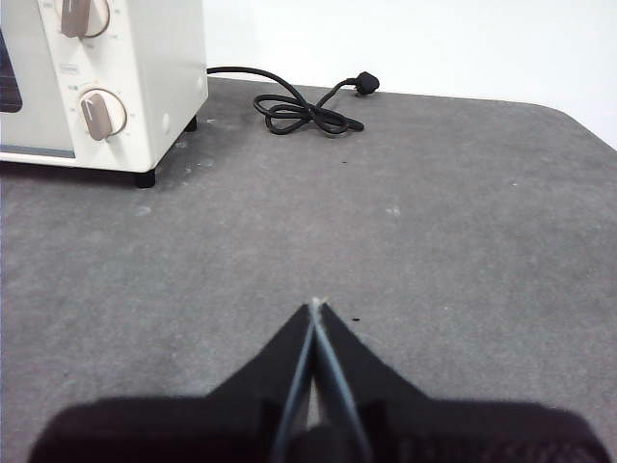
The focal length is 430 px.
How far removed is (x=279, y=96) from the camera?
55.5cm

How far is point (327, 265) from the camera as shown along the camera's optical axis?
335 millimetres

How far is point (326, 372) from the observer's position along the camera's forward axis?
0.10m

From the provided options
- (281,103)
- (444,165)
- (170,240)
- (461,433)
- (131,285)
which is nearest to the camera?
(461,433)

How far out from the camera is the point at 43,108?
1.130 feet

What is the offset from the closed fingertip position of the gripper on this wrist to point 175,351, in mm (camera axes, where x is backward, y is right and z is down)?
(-123, -83, 46)

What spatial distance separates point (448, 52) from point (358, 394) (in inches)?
28.18

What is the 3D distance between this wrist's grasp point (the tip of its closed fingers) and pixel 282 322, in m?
0.15

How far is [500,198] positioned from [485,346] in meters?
0.21

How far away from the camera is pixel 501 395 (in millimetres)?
251

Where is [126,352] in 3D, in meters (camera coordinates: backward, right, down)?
(-0.253, -0.110, 0.071)

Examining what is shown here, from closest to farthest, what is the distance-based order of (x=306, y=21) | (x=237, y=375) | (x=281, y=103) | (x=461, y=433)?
(x=461, y=433) < (x=237, y=375) < (x=281, y=103) < (x=306, y=21)

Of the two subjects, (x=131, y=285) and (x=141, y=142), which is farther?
(x=141, y=142)

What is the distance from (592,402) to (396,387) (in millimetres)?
233

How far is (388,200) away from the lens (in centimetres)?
42.6

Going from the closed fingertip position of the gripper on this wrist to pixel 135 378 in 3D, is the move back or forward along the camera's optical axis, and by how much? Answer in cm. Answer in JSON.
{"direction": "forward", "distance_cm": 10.6}

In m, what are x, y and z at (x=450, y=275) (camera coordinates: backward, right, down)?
(-0.337, 0.104, 0.035)

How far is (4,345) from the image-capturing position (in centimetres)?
24.9

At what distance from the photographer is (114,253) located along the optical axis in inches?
12.79

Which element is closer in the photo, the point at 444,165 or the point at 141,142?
the point at 141,142

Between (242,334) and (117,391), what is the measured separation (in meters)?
0.07

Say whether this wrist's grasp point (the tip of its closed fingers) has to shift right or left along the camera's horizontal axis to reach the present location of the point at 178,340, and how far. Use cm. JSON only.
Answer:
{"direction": "left", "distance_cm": 8.3}

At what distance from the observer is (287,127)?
0.55 m

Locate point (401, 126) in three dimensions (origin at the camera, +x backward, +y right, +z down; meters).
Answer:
(-0.597, 0.117, -0.142)

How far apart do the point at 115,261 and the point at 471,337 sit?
25.4 cm

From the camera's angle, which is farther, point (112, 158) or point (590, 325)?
point (112, 158)

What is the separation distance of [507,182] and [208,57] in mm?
500
